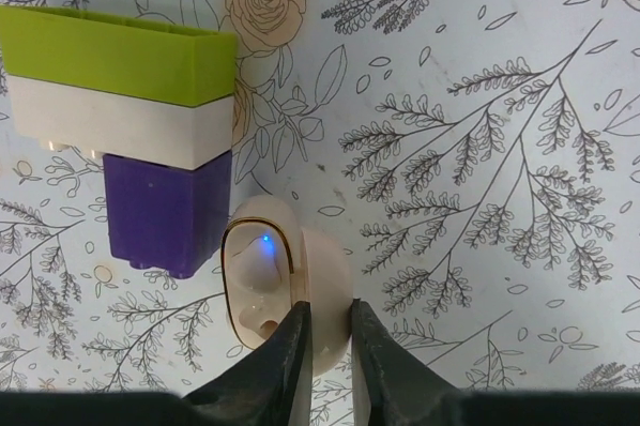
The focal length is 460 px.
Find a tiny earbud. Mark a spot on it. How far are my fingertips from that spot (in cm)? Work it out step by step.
Where the fingertips would meet: at (331, 312), depth ≈ 14.9 cm
Tiny earbud: at (252, 272), depth ≈ 14.3 cm
Forward = object depth - fingertip depth = 14.3 - 14.9 = -0.6 cm
Right of the fingertips ≈ -2.5 cm
Down from the fingertips ≈ -1.3 cm
Total distance = √(forward² + right² + down²) = √((-0.6)² + (-2.5)² + (-1.3)²) = 2.9 cm
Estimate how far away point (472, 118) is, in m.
0.152
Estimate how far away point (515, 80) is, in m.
0.145
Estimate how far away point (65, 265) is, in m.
0.214
